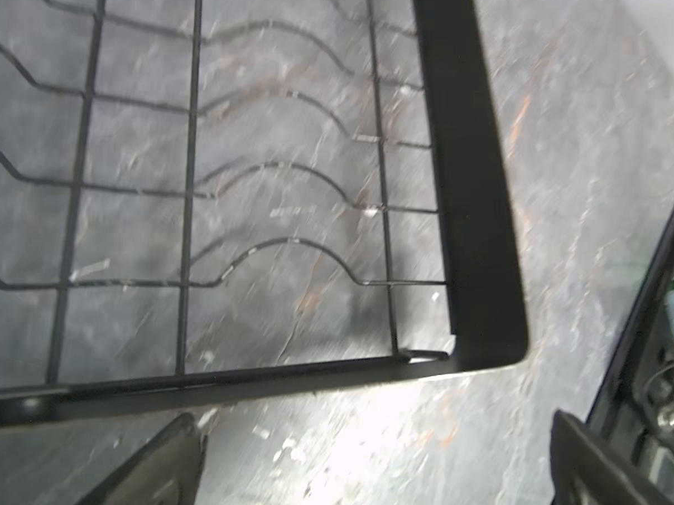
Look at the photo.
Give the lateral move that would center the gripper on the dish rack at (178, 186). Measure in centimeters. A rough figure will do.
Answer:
left by 9 cm
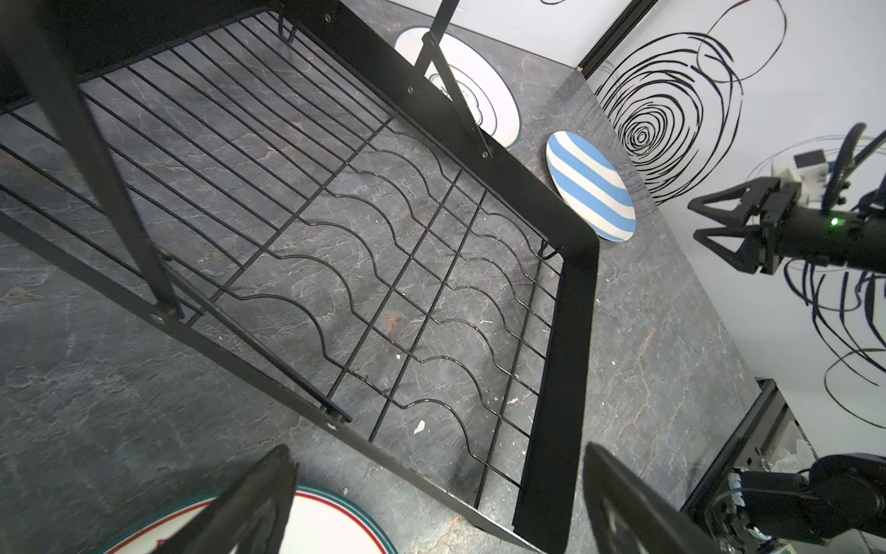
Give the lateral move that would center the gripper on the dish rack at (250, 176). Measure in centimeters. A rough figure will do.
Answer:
left by 15 cm
